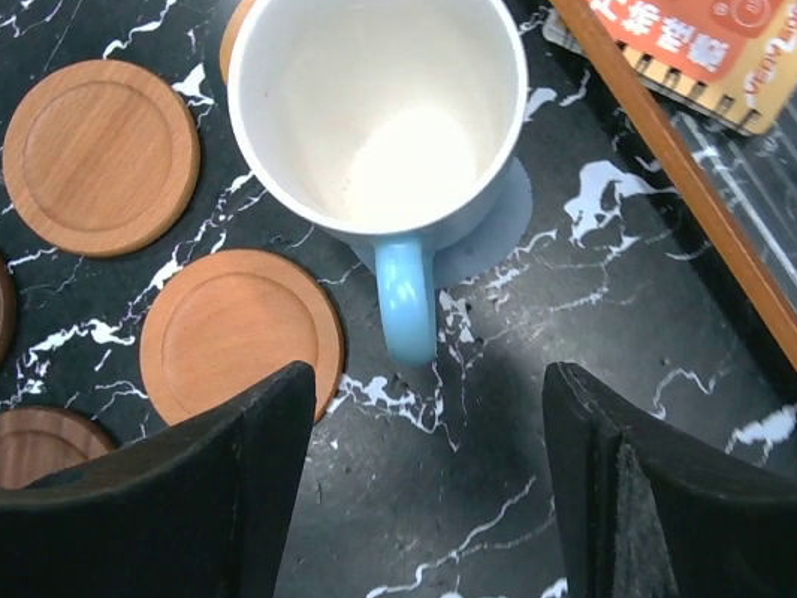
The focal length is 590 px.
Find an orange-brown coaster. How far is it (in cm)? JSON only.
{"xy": [102, 144], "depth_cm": 26.4}
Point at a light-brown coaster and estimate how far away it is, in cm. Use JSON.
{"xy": [29, 443], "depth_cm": 25.7}
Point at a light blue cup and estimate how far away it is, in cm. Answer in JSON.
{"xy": [377, 90], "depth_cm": 19.7}
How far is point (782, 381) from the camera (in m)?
0.25
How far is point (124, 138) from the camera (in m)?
0.26
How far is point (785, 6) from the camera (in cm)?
24.3
